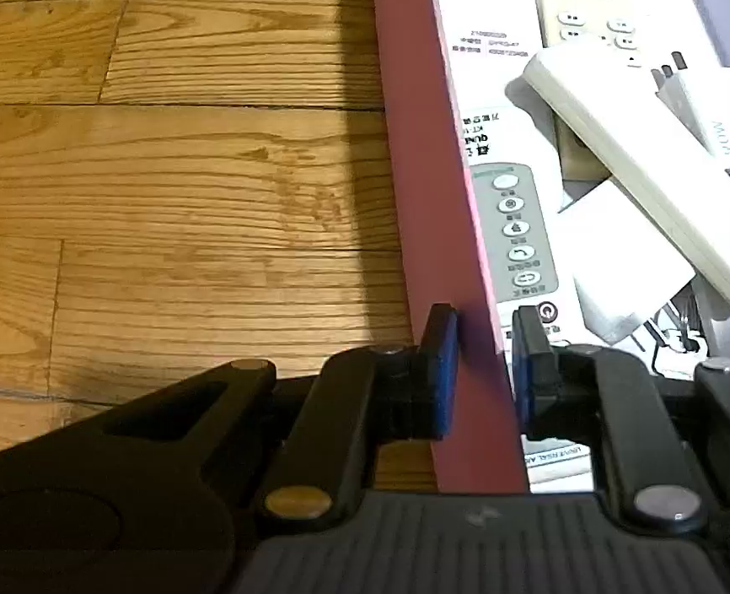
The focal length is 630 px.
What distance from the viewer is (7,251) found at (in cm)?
25.2

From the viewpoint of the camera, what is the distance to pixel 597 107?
23.0cm

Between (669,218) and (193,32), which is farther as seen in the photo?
(193,32)

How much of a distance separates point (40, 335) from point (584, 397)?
226mm

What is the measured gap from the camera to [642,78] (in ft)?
0.878

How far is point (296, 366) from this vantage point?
0.249 meters

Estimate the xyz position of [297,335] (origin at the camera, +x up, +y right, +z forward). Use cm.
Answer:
(-1.6, -2.7, 25.2)

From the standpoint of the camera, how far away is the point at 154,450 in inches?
2.92

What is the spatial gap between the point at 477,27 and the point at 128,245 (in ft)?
0.605

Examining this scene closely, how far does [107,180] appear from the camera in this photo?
0.263 metres

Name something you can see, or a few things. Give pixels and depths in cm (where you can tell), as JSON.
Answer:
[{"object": "wooden floor", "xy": [92, 159], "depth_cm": 26.5}, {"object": "pink box", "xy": [437, 176]}]

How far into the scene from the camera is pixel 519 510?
0.209 feet

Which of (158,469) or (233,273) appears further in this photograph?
(233,273)

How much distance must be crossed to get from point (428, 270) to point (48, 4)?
25.6 centimetres

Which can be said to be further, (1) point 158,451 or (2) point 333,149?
(2) point 333,149

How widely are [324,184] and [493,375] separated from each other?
155 millimetres

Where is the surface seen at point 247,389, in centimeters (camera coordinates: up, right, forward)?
(-1.4, -1.8, 9.2)

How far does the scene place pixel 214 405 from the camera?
0.285 feet
